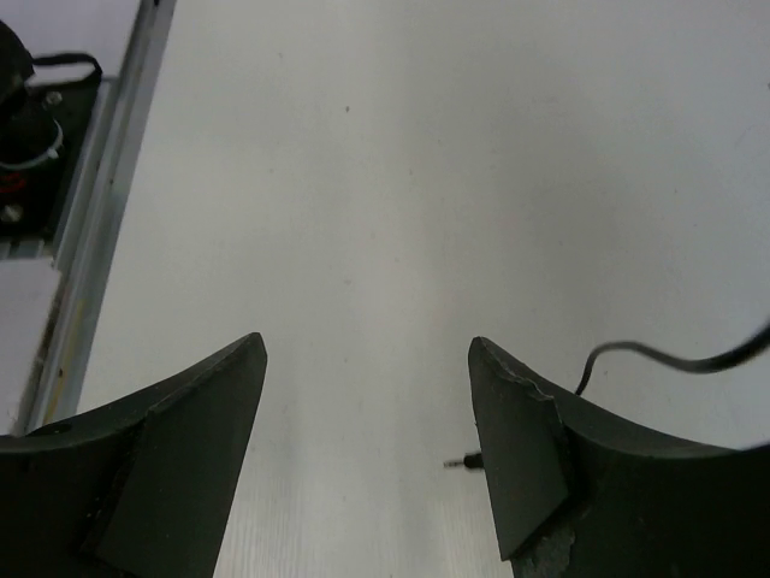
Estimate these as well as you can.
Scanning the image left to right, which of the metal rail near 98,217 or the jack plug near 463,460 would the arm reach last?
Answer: the jack plug
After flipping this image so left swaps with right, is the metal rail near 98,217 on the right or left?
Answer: right
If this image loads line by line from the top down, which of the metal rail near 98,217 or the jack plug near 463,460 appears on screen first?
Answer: the metal rail
